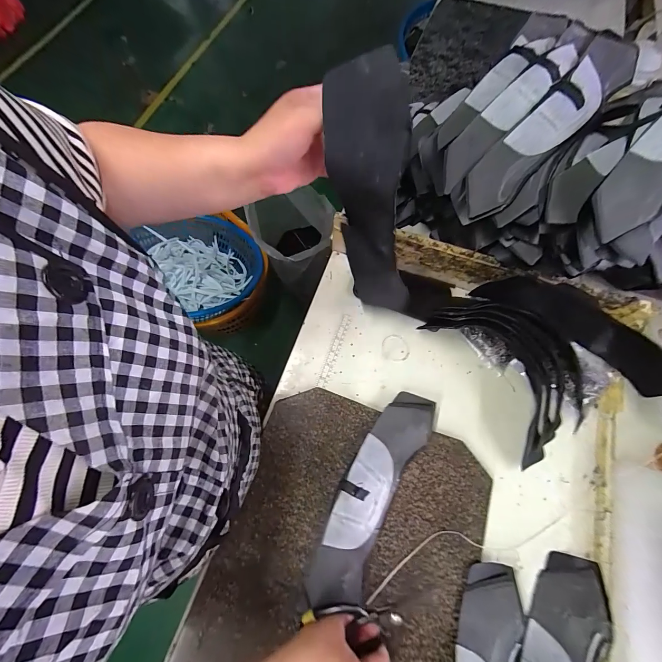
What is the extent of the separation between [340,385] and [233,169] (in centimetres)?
34.6

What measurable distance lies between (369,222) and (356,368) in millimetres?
256

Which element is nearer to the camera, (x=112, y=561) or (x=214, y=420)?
(x=112, y=561)

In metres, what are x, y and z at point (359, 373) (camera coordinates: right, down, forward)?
(0.048, 0.073, 0.513)

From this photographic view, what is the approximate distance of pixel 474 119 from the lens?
0.419 meters

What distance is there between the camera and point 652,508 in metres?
0.434

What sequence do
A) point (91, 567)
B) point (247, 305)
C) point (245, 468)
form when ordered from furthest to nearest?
point (247, 305) → point (245, 468) → point (91, 567)

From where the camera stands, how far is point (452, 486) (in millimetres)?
437

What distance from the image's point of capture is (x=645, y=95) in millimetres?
433

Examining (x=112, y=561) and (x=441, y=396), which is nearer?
(x=112, y=561)

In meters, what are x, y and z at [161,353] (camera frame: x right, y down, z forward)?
(-0.120, 0.016, 0.213)

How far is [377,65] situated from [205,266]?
103.2 centimetres

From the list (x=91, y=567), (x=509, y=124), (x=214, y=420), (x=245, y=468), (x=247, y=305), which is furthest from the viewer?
(x=247, y=305)

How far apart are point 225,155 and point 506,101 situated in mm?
380

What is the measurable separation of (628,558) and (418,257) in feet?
1.721

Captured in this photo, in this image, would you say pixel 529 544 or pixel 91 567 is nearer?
pixel 91 567

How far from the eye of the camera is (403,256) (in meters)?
0.545

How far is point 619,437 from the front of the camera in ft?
1.571

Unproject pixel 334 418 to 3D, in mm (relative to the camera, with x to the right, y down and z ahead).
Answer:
(5, 136, 469)

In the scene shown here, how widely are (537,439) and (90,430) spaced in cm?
54.1

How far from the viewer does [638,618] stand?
0.389m

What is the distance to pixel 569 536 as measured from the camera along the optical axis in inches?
16.99

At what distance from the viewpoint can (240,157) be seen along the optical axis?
0.901 feet
